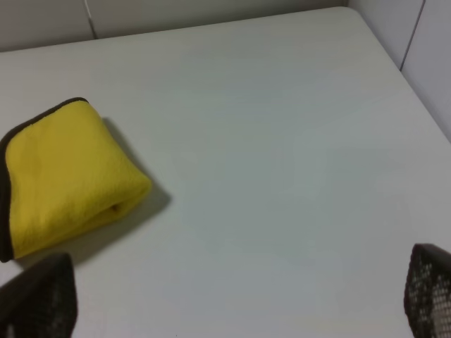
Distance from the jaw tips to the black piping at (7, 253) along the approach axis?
approx. 0.234 metres

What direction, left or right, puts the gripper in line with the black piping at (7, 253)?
left

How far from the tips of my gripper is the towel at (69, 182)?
approx. 0.343 metres

